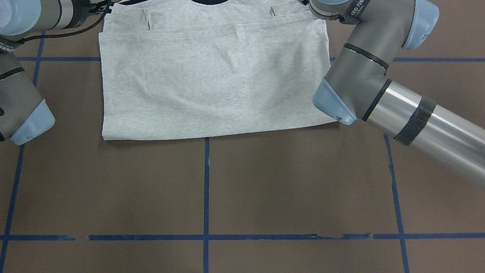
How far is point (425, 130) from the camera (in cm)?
53.1
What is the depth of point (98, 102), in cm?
85.8
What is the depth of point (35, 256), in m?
0.740
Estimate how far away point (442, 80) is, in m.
0.890
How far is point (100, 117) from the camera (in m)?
0.845
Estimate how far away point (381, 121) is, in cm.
56.2
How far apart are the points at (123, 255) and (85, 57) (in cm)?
45.5
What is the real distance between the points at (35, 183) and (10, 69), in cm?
30.0
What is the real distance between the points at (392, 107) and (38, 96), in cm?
55.7
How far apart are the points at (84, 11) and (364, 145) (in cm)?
64.2
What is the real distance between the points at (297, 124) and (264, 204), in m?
0.189
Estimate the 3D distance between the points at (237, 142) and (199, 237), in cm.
21.1
